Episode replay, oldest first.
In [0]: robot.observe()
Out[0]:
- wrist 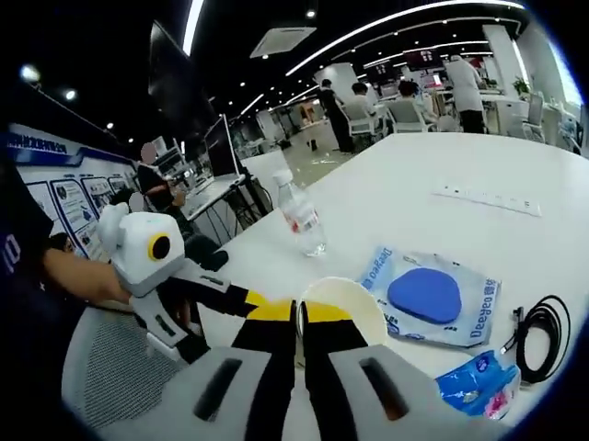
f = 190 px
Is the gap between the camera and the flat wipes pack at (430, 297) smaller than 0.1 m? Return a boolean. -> false
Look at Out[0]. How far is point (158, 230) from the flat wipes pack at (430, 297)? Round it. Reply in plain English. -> They're about 0.31 m apart.
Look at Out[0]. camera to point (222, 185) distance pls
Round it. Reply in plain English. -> Its depth is about 0.74 m.
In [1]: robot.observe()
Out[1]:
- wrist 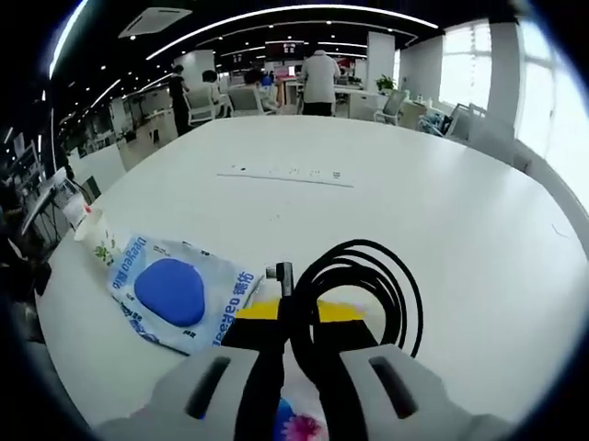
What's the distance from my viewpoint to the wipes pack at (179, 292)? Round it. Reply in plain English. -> 0.17 m, roughly.
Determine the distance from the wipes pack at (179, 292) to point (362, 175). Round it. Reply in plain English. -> roughly 0.37 m
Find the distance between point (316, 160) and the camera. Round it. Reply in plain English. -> Maybe 0.43 m.
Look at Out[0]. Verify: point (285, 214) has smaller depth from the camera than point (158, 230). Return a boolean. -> false
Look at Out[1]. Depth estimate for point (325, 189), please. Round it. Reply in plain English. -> About 0.34 m.
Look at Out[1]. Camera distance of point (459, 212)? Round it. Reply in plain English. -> Looks like 0.28 m.
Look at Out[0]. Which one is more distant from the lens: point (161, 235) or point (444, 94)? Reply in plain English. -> That would be point (444, 94).
